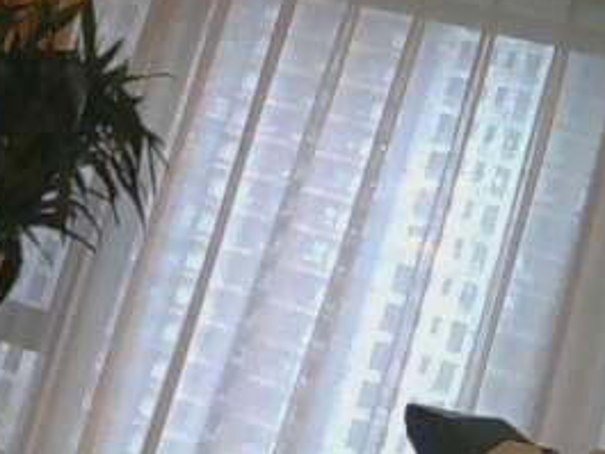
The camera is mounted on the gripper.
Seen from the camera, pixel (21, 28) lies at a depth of 1.98 m.
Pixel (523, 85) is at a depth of 2.62 m.
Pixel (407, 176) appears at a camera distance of 2.59 m.
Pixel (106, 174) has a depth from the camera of 2.16 m.
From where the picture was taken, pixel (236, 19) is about 2.70 m away.
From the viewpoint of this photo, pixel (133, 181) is 2.17 m away.
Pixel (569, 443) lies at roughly 2.29 m from the camera.
